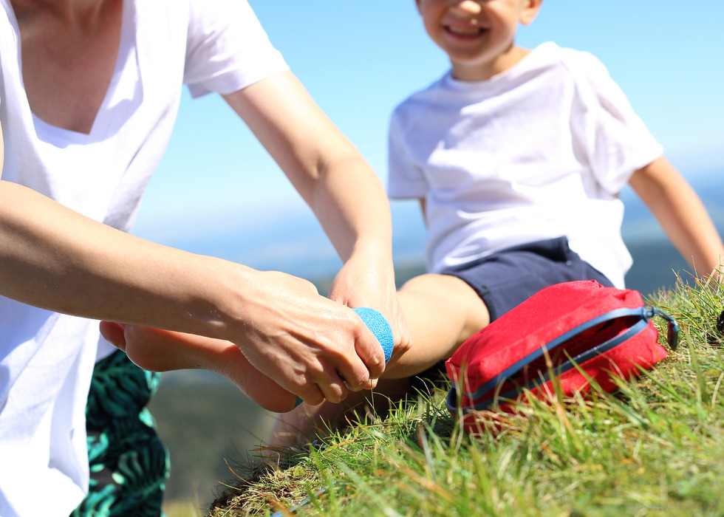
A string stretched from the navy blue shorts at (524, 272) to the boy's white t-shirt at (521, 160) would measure 21.1 cm.
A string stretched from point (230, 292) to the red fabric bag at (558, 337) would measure 25.7 cm.
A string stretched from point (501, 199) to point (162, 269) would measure 55.4 cm.
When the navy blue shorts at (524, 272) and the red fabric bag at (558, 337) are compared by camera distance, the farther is the navy blue shorts.
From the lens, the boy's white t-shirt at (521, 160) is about 110.4 cm away.
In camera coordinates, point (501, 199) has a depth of 109.4 cm.
